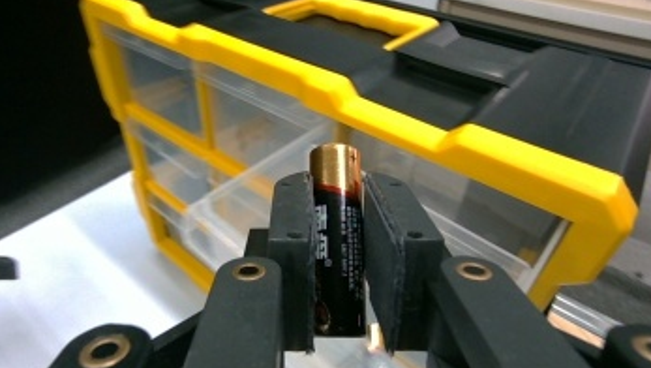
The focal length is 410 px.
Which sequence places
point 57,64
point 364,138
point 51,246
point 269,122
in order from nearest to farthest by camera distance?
1. point 364,138
2. point 269,122
3. point 51,246
4. point 57,64

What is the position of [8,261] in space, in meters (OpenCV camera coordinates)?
(-0.296, 0.073, 0.363)

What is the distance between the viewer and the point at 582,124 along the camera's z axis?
0.19m

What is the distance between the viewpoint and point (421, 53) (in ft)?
0.82

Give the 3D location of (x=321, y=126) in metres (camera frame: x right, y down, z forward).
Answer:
(-0.002, -0.031, 0.218)

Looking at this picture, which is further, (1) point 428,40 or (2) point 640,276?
(2) point 640,276

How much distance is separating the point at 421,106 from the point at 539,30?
1162 millimetres

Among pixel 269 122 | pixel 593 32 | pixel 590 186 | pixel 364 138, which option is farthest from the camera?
pixel 593 32

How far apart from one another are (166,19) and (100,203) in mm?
380

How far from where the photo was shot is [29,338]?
41.4cm

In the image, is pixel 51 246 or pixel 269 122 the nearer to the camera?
pixel 269 122

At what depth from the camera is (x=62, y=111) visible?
4.569 feet

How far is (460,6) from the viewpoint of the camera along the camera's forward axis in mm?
1234

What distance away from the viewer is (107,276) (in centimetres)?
48.1

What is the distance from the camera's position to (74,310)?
17.46 inches

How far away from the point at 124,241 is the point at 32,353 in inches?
6.38

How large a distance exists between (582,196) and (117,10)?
31.9cm

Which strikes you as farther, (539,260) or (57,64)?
(57,64)

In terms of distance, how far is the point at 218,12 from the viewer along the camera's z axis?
0.32 meters

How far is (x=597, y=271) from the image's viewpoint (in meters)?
0.17

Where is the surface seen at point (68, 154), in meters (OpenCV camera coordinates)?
(-0.974, -0.110, 1.484)

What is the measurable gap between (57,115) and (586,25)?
166.8 cm

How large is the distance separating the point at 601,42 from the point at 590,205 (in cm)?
120.9
